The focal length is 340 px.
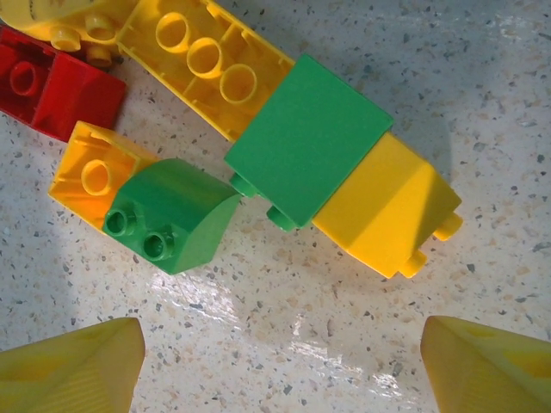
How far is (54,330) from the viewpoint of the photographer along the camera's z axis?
15.8 centimetres

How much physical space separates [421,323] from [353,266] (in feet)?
0.098

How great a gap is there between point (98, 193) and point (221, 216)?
4.9cm

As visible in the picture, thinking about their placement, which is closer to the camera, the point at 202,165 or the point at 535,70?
the point at 535,70

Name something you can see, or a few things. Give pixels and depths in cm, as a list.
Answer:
- curved green brick (172, 215): 10.9 cm

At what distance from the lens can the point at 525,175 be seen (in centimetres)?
10.6

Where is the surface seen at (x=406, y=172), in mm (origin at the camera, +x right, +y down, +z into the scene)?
(33, -10, 86)

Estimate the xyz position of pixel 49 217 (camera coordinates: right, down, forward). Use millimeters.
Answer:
(-107, 3, 157)

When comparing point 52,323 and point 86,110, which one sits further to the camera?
point 52,323

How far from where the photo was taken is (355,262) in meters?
0.121

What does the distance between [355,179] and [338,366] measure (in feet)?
0.241

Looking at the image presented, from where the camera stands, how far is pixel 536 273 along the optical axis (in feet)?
0.348

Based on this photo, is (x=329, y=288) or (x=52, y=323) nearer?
(x=329, y=288)

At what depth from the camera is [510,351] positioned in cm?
7.0

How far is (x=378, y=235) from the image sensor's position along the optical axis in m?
0.092

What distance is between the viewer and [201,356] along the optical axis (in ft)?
0.452

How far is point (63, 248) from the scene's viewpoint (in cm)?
15.6

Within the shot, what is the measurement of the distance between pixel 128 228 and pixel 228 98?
0.053m
